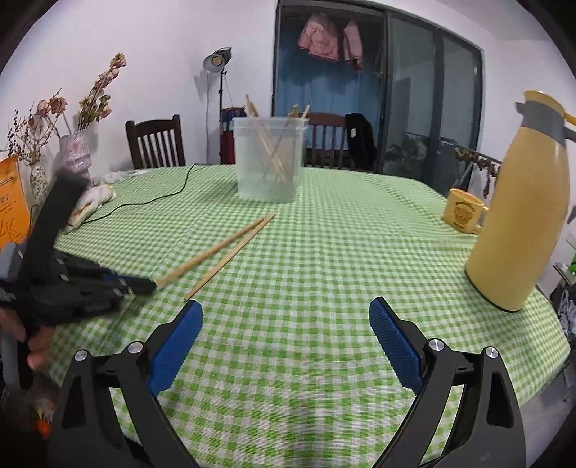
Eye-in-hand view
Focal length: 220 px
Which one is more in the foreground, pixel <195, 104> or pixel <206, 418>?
Looks like pixel <206, 418>.
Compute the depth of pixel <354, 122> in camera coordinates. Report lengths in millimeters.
It's about 1037 mm away.
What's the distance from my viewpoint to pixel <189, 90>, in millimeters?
Roughly 1328 mm.
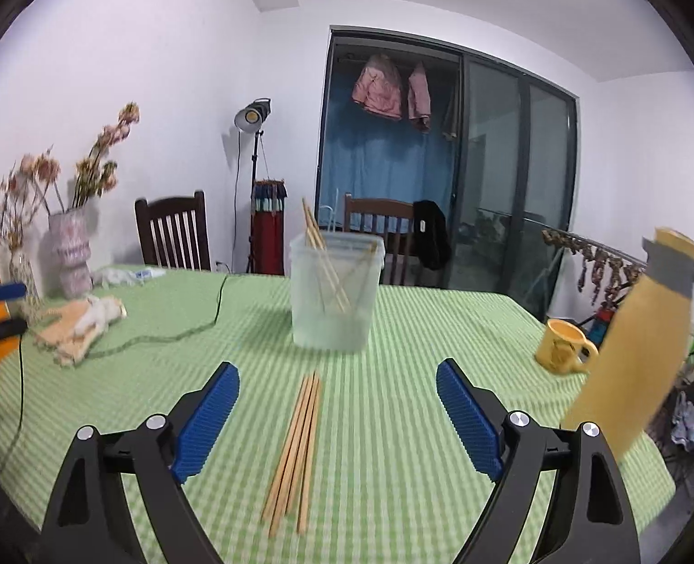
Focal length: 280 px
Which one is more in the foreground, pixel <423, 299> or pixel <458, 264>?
Looks like pixel <423, 299>.
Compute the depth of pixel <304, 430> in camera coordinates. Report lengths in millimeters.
It's about 287 mm away.
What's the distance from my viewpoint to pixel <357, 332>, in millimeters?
Roughly 449 mm.
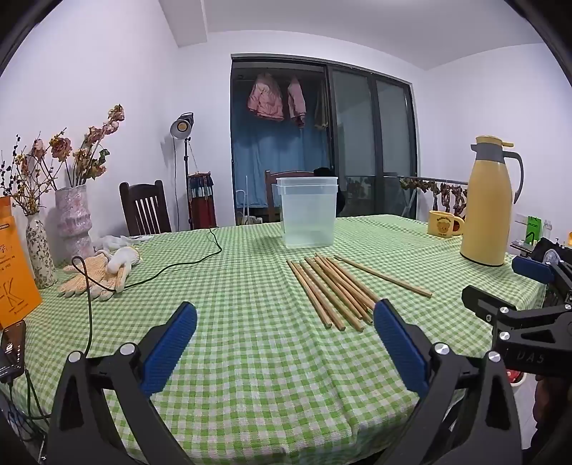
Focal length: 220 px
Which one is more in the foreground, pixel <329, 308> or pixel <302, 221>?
Looks like pixel <329, 308>.
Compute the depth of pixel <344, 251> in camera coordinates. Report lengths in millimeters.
It's about 503 mm away.
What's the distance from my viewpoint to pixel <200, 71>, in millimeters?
Roughly 1571 mm.
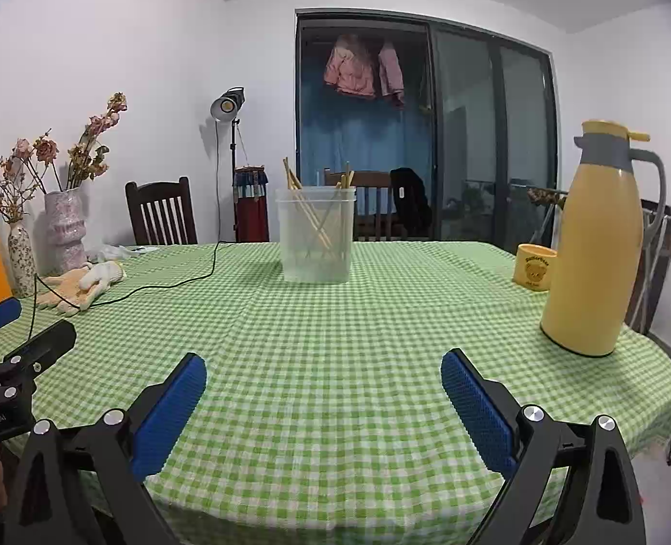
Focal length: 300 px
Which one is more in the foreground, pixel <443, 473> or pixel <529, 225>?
Looks like pixel <443, 473>.
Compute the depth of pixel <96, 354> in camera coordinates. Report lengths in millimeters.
It's about 288 mm away.
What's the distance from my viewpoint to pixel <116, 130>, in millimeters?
Roughly 837 mm.
